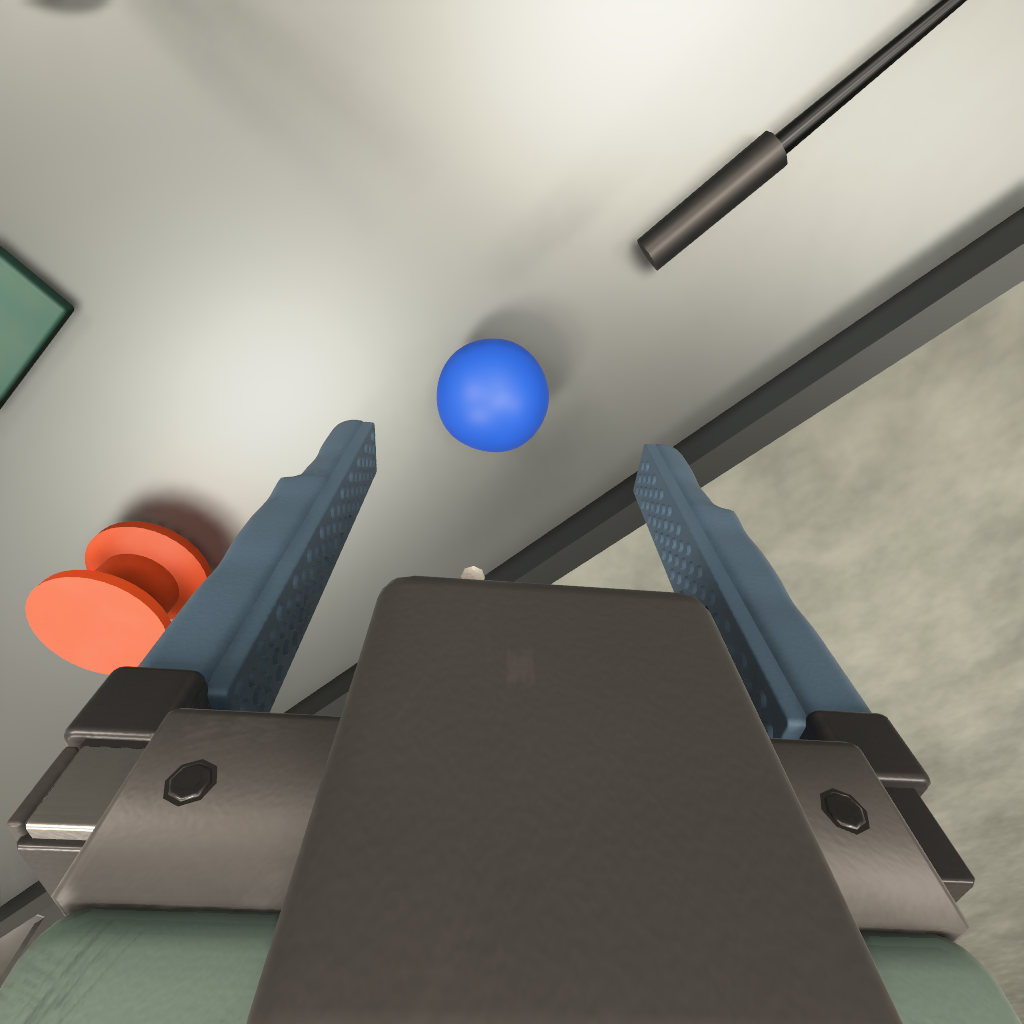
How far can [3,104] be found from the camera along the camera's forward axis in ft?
0.704

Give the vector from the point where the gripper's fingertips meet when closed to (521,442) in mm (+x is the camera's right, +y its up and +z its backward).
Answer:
(5, 15, -78)

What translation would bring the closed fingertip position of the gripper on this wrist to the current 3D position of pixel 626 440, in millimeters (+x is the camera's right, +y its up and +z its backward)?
(62, 21, -123)

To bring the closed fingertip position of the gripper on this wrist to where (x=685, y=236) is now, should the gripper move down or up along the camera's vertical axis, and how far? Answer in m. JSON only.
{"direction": "up", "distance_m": 0.098}

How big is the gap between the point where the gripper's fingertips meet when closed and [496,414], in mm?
66

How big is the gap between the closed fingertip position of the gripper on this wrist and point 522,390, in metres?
0.071

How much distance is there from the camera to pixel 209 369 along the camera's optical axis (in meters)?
0.269

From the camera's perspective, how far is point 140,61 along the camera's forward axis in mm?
208

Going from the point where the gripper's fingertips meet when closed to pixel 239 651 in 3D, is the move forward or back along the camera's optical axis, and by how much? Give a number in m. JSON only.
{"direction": "back", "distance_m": 0.085}

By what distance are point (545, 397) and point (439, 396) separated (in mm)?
47

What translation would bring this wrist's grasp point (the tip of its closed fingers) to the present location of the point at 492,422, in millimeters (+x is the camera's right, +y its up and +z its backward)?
(-7, 21, -63)

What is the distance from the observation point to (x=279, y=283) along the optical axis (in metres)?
0.249

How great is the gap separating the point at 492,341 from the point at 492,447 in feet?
0.150

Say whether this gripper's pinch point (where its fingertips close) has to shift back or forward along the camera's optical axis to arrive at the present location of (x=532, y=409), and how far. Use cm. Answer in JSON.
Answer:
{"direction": "forward", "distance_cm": 6.7}

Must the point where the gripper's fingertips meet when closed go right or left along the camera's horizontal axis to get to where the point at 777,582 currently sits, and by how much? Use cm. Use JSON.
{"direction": "right", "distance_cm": 5.4}

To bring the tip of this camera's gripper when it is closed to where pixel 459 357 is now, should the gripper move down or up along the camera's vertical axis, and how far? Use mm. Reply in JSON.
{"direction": "up", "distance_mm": 50}

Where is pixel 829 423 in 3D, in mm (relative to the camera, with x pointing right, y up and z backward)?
(709, 198, -1217)

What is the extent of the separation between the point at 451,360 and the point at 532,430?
4.7cm

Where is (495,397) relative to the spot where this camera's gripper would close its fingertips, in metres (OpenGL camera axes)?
(-0.006, 0.031, -0.059)

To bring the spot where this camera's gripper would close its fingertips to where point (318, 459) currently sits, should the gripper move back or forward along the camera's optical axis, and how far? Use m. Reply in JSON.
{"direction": "back", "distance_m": 0.030}
